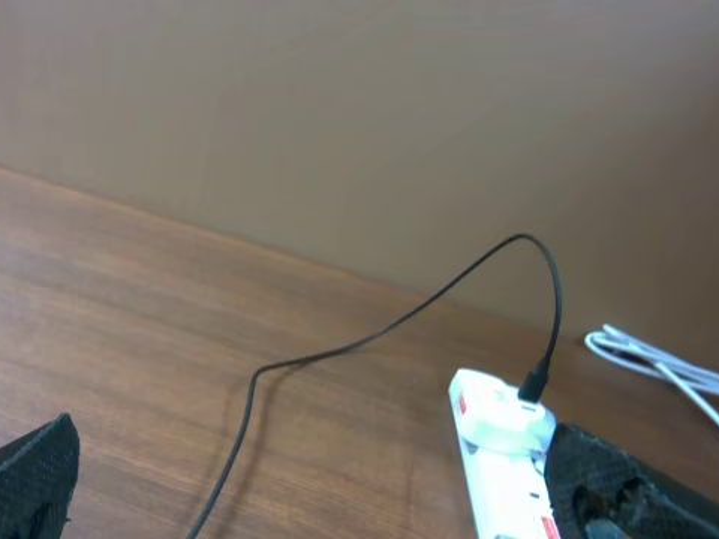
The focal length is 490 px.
<question>The surface at x=146, y=141 from the surface at x=605, y=413, distance, in centimetres? Format: JSON</question>
<answer>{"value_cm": 60.6}</answer>
<question>Give the depth of the surface at x=138, y=315 relative to the camera. Give it in centimetres. Format: JSON</question>
<answer>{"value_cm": 41.9}</answer>
<question>Report the depth value at the surface at x=92, y=135. Give it in centimetres. Format: JSON</question>
<answer>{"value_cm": 59.3}</answer>
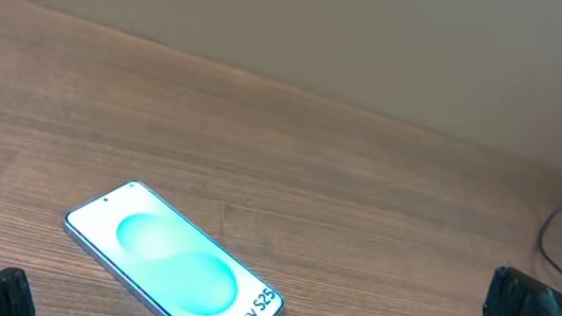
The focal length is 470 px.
<question>The surface at x=473, y=293 from the surface at x=51, y=32, distance, in centimetres? Format: JSON</question>
<answer>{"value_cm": 50.5}</answer>
<question>Give the depth of the surface at x=166, y=228 relative to the camera. Give it in centimetres. Format: JSON</question>
<answer>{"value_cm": 33.8}</answer>
<question>Report the depth value at the surface at x=324, y=61. Give it in centimetres. Format: JSON</question>
<answer>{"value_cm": 63.4}</answer>
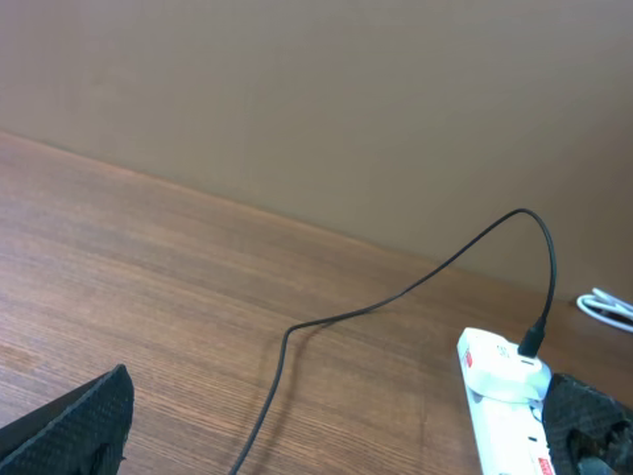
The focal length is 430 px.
<question>The surface at x=567, y=294 from the surface at x=40, y=44, distance, in centimetres? Format: JSON</question>
<answer>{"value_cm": 84.1}</answer>
<question>Give the depth of the surface at x=567, y=294 relative to the camera. Give it in centimetres. Format: JSON</question>
<answer>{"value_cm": 60.3}</answer>
<question>Report the depth value at the surface at x=284, y=268. Give it in centimetres. Format: JSON</question>
<answer>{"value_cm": 50.9}</answer>
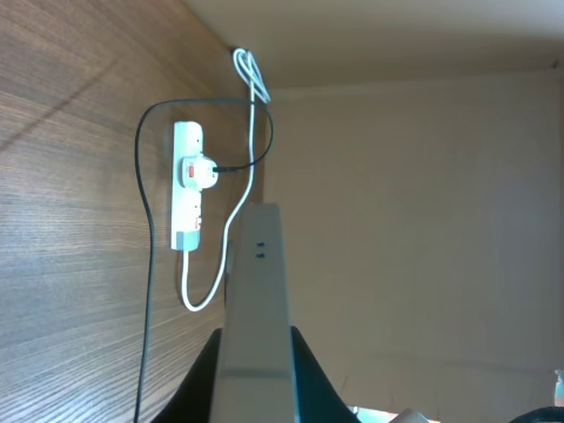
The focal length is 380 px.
<question>The surface at x=456, y=82 from the surface at x=25, y=377, distance, in centimetres? Format: JSON</question>
<answer>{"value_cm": 93.3}</answer>
<question>Give the depth of the surface at x=25, y=377 relative to the camera. Give it in centimetres. Format: JSON</question>
<answer>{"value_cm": 35.0}</answer>
<question>Report the depth value at the surface at x=161, y=31. Give it in centimetres. Format: JSON</question>
<answer>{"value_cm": 54.0}</answer>
